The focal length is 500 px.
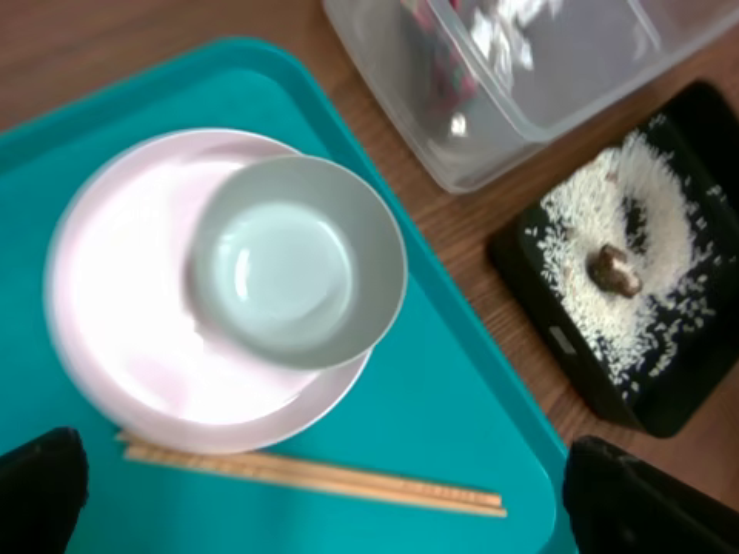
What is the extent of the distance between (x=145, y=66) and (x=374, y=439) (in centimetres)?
28.2

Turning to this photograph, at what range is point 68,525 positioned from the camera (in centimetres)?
8.5

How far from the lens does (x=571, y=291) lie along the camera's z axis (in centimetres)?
39.8

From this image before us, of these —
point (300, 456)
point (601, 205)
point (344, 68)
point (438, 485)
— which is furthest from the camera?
point (601, 205)

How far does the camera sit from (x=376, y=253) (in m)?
0.311

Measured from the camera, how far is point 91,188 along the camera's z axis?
26.0 cm

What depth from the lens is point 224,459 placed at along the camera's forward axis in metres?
0.278

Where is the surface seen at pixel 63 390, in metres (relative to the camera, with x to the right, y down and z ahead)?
(-0.166, 0.062, 0.257)

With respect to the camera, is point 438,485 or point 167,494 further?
point 438,485

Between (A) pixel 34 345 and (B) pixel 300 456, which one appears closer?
(A) pixel 34 345

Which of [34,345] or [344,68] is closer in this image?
[34,345]

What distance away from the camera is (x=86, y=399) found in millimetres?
260

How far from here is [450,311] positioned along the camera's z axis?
34.9 cm

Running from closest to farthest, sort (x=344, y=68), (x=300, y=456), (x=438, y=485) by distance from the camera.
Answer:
1. (x=300, y=456)
2. (x=438, y=485)
3. (x=344, y=68)

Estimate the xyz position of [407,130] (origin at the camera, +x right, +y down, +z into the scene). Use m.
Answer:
(0.026, -0.106, 0.365)

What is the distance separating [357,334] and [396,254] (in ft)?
0.173

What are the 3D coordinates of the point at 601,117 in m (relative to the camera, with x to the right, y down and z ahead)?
(0.202, -0.140, 0.455)

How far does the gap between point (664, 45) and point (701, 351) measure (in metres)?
0.280

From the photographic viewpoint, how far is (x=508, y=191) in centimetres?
40.0

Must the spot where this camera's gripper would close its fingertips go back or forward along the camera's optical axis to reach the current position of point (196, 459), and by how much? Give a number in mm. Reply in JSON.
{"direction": "forward", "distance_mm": 177}

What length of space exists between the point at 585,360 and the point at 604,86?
254mm

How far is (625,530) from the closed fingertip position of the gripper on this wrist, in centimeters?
5.1

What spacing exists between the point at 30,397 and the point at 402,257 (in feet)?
0.717

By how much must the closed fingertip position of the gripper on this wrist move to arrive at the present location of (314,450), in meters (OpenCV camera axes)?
(-0.025, 0.071, 0.208)

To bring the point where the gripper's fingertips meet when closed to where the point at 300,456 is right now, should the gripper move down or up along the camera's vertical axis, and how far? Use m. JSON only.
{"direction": "down", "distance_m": 0.074}

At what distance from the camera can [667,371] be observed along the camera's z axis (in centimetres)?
41.7

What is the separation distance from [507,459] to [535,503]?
36 millimetres
